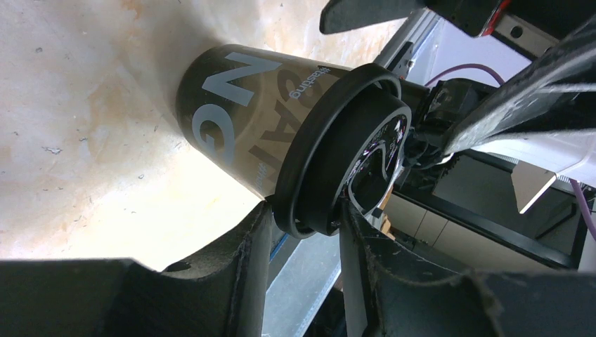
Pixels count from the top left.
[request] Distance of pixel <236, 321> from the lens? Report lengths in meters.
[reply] 0.070 m
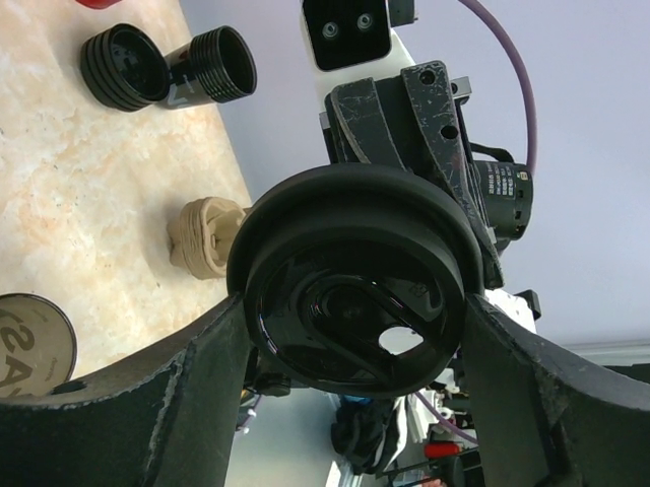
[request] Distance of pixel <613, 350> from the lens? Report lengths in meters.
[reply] 0.766 m
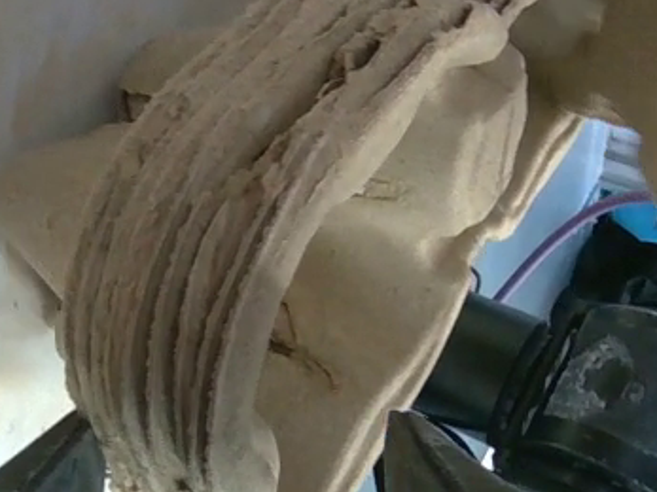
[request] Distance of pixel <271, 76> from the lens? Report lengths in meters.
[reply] 0.132 m
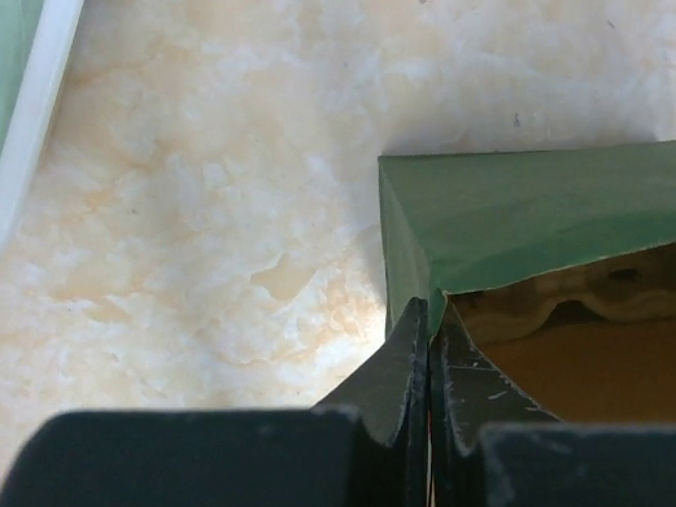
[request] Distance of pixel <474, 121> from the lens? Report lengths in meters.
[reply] 0.364 m
